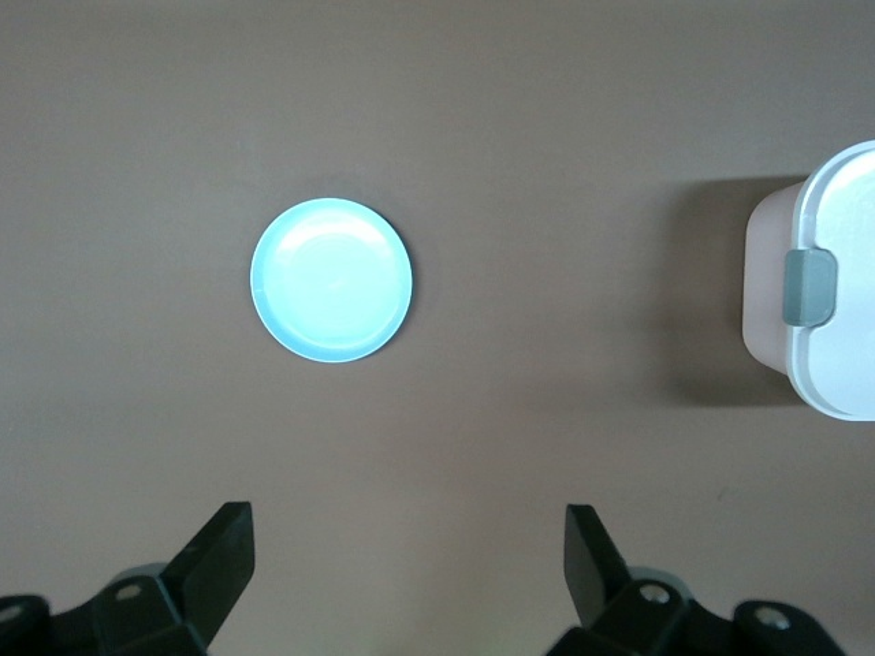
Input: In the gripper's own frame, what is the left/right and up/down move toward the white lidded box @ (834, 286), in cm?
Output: Right 34 cm, up 8 cm
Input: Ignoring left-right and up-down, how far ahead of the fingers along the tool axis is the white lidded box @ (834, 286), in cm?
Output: Roughly 28 cm
